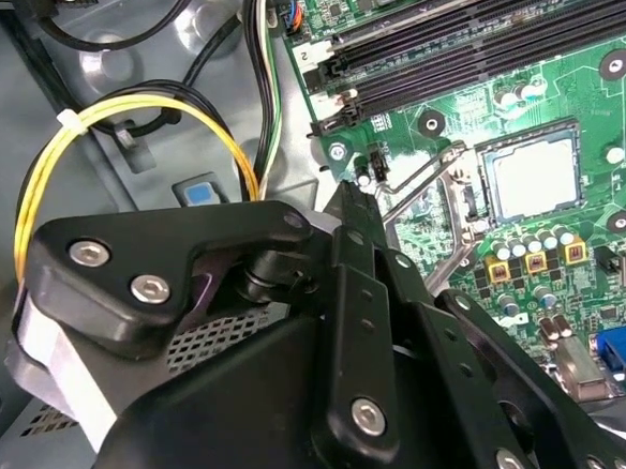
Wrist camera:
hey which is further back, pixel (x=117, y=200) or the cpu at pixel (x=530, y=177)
pixel (x=117, y=200)
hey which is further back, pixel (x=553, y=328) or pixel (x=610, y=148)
pixel (x=553, y=328)
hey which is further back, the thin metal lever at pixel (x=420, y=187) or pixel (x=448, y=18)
the thin metal lever at pixel (x=420, y=187)
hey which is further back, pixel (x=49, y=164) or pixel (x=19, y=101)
pixel (x=19, y=101)
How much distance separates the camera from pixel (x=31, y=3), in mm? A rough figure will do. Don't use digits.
one hundred twenty-one millimetres
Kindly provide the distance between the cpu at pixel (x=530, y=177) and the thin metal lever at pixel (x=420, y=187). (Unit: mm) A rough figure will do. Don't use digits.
forty-eight millimetres
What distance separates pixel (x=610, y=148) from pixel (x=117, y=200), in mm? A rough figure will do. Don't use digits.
two hundred thirty-nine millimetres
